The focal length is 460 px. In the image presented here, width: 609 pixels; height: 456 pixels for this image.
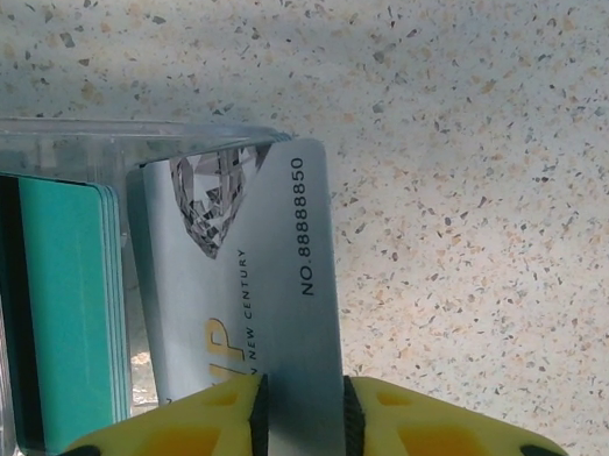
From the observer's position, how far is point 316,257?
8.2 cm

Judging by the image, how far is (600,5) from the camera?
0.560 ft

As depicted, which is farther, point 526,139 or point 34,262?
point 526,139

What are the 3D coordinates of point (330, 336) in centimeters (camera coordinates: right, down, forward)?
(0.5, 2.0, 8.3)

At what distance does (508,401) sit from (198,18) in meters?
0.20

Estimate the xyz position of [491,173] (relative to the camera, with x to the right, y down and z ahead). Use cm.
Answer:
(7.2, -2.1, 17.5)

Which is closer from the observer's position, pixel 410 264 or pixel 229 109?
pixel 229 109

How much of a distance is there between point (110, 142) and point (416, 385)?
148 mm

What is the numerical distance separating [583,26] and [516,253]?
0.09 metres

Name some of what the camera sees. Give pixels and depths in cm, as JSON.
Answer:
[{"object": "teal cards", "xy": [66, 307], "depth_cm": 11.0}, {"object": "silver-grey credit card", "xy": [264, 283], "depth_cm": 9.2}]

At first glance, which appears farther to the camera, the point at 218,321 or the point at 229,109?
the point at 229,109

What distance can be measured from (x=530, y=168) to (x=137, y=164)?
14.6cm

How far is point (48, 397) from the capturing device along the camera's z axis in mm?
118

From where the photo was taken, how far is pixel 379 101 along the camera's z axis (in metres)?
0.16

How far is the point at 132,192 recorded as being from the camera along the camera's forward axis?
145 mm

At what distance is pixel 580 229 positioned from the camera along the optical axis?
18.8 centimetres

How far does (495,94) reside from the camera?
16.9 centimetres

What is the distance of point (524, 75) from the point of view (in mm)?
170
